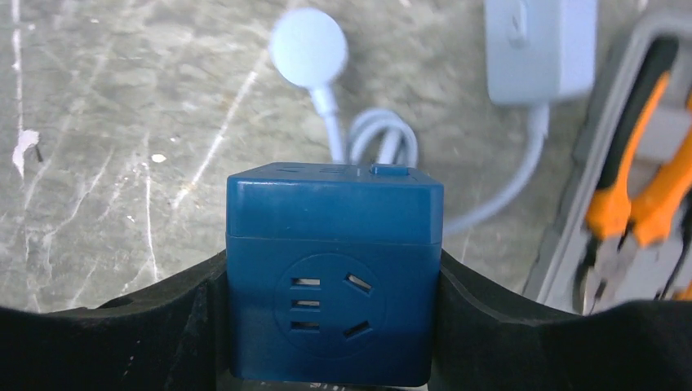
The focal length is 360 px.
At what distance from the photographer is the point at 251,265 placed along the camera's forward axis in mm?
94

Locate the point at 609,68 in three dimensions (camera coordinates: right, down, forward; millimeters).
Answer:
(140, -69, 190)

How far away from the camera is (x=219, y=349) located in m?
0.095

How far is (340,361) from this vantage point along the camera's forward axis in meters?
0.099

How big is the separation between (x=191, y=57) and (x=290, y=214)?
159mm

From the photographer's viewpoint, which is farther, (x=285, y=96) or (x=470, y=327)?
(x=285, y=96)

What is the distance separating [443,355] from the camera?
0.094 meters

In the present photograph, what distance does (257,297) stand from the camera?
95mm

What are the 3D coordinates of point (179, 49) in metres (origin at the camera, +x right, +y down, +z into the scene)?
(-0.099, -0.083, 0.201)

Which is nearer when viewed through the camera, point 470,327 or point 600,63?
point 470,327

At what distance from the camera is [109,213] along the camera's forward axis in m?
0.228

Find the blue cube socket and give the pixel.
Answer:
(334, 236)

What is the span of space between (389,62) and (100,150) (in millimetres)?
184

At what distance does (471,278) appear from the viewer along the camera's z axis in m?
0.092

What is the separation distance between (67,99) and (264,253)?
0.659 ft

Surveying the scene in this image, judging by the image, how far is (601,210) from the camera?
198 mm

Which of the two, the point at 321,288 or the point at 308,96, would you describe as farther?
the point at 308,96

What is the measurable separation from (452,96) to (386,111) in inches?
1.57
